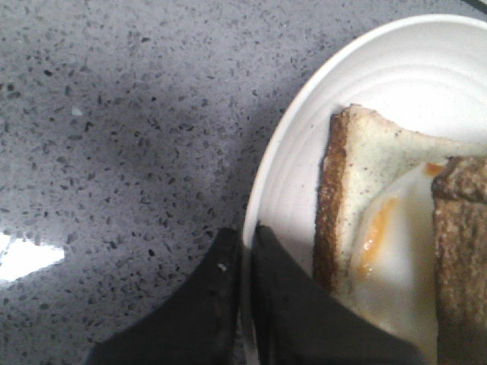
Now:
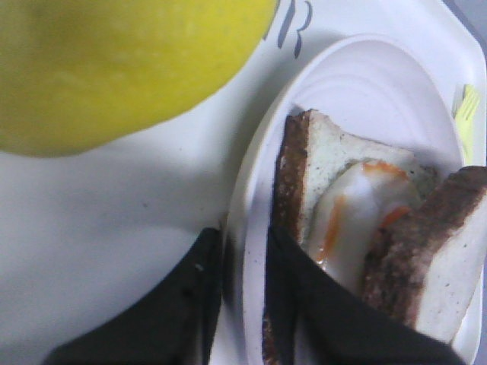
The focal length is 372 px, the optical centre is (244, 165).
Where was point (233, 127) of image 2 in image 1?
out of view
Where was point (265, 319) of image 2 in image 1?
out of view
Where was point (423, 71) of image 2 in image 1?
out of view
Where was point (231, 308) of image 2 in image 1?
out of view
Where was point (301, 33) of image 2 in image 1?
out of view
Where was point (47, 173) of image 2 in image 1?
out of view
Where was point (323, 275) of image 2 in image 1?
on the gripper
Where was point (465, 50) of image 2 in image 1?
out of view
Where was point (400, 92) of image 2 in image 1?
out of view
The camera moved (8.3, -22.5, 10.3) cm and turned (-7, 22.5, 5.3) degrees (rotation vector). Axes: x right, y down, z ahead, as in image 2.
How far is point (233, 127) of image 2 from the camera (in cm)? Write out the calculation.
In image 1: out of view, so can't triangulate
Depth ~ 15.3 cm
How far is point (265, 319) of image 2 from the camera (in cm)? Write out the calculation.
In image 1: out of view, so can't triangulate
Depth ~ 14.6 cm
